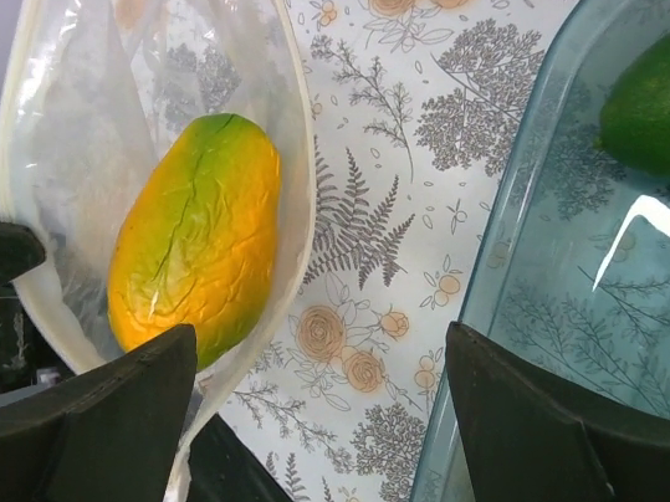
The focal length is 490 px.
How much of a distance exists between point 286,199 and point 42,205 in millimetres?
90

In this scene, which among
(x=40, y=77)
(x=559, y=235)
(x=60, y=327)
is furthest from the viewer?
(x=559, y=235)

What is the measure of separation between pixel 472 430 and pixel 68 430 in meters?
0.091

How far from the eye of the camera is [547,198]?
27.3 cm

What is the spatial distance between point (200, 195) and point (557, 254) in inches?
7.65

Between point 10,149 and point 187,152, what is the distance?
0.216ft

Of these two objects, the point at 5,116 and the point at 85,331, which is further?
the point at 85,331

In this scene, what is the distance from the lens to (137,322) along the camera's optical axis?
16.4 centimetres

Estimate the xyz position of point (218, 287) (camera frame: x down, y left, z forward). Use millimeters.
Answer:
(13, 42, 173)

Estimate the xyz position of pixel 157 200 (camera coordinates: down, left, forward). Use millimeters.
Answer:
(-18, 64, 174)

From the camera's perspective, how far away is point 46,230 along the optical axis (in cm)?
14.6

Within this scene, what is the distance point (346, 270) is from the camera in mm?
333

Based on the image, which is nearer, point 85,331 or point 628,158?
point 85,331

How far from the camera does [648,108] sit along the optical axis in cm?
20.1

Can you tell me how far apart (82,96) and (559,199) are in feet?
0.771

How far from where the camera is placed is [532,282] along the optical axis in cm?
27.3

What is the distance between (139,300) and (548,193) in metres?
0.219

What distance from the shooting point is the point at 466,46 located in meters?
0.299

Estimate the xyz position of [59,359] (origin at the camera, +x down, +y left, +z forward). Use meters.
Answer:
(0.094, 0.238, 0.409)

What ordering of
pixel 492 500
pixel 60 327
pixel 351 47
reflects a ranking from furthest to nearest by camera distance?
pixel 351 47, pixel 60 327, pixel 492 500

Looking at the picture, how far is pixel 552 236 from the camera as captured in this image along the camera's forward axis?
27.0 centimetres

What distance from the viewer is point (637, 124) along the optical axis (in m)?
0.205

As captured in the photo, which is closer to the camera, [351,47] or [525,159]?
[525,159]
